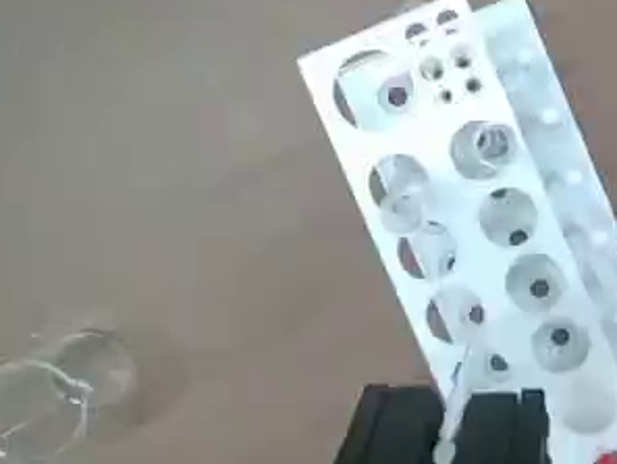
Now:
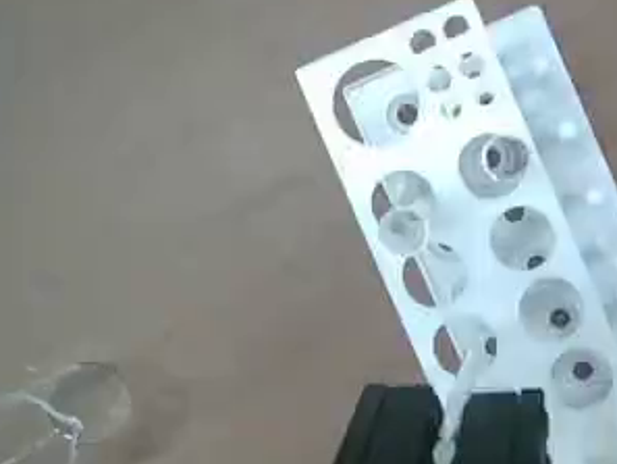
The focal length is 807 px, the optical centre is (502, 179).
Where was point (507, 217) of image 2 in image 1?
[494, 196]
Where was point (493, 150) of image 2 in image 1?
[482, 137]
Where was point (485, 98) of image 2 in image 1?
[473, 85]
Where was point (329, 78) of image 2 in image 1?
[329, 67]
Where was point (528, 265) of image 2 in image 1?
[512, 240]
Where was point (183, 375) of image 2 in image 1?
[184, 343]
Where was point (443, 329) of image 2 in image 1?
[434, 304]
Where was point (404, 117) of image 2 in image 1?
[394, 100]
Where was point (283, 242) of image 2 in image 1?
[279, 217]
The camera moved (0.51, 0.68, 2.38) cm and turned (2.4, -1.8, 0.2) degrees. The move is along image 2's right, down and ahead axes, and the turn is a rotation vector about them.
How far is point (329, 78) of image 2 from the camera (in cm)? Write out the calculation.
In image 1: (329, 67)
Lens distortion: small
Without the rotation = (329, 67) rotated by (-2.4, 1.8, -0.2) degrees = (356, 102)
Disparity in x = 356 − 329 = 27 px
Pixels from centre = 356 − 502 = -146 px
Depth = (focal length × move right − pixels from centre × move ahead) ÷ disparity = (807 × 0.51 − (-146) × 2.38) ÷ 27 = (411.57 − (-347.48)) ÷ 27 = 759.05 ÷ 27 = 28.1 cm
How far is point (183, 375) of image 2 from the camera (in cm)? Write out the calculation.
In image 1: (184, 343)
Lens distortion: small
Without the rotation = (184, 343) rotated by (-2.4, 1.8, -0.2) degrees = (211, 377)
Disparity in x = 211 − 183 = 28 px
Pixels from centre = 211 − 502 = -291 px
Depth = (focal length × move right − pixels from centre × move ahead) ÷ disparity = (807 × 0.51 − (-291) × 2.38) ÷ 28 = (411.57 − (-692.58)) ÷ 28 = 1104.15 ÷ 28 = 39.4 cm
